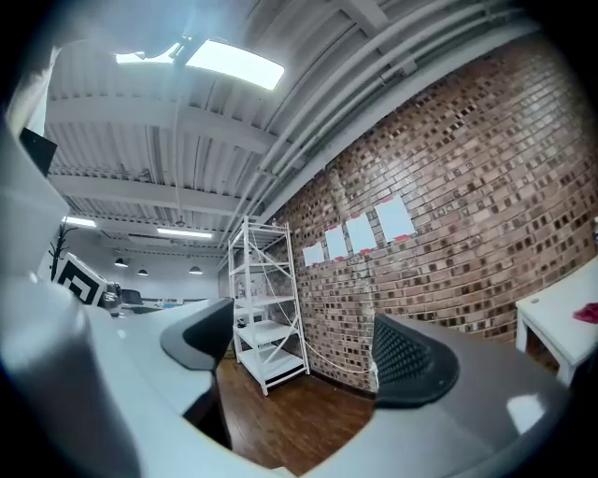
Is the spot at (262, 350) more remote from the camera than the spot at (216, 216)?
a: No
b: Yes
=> a
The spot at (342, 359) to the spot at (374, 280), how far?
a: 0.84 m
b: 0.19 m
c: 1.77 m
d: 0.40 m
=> a
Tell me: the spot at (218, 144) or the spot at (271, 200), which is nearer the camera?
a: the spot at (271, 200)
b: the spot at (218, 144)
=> b
